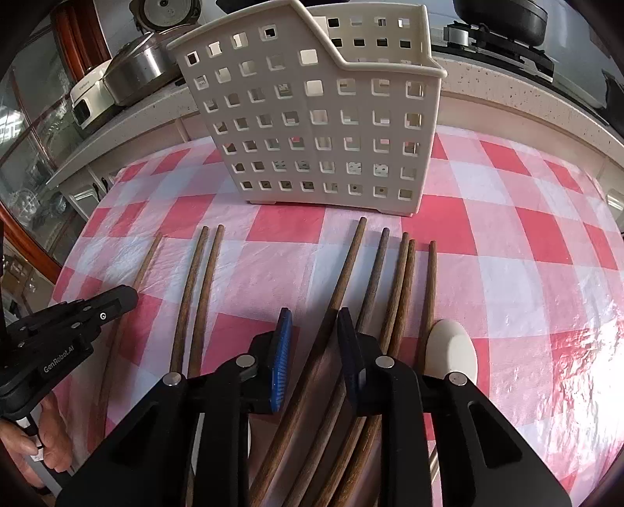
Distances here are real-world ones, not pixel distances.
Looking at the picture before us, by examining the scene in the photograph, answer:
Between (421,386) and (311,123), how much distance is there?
0.444ft

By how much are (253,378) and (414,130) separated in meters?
0.14

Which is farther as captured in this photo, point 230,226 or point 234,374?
point 230,226

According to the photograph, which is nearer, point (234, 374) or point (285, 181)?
point (234, 374)

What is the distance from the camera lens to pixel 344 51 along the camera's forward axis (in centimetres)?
13.0

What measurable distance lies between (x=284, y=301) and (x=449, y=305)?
0.328ft

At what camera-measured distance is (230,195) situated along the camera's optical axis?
0.21 meters

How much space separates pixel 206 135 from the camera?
31.4 centimetres

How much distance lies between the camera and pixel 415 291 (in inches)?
5.26

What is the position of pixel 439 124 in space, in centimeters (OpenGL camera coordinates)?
(15.7, 16.7, -23.7)

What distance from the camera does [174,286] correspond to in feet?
0.54

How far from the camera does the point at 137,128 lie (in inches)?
10.85

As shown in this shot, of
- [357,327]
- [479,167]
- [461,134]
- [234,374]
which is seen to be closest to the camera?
[234,374]

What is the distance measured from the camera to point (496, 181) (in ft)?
0.57

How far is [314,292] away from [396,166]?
0.300ft

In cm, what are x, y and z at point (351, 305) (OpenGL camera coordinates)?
(2.2, -2.8, -13.5)

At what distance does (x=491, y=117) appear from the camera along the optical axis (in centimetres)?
19.8
